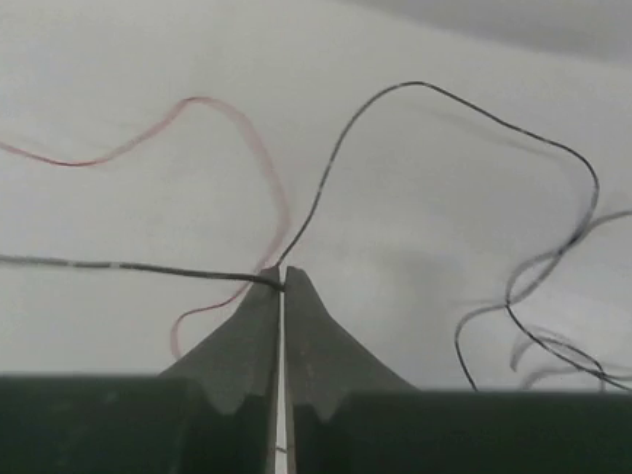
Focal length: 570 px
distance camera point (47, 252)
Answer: 38.2 centimetres
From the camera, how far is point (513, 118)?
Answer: 33.1 centimetres
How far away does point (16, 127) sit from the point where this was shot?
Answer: 39.4 centimetres
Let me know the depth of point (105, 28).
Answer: 38.6 centimetres
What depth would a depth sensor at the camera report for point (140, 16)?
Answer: 38.2 centimetres
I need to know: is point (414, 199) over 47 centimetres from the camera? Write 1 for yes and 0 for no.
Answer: 0
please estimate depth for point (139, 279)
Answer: 36.7 centimetres
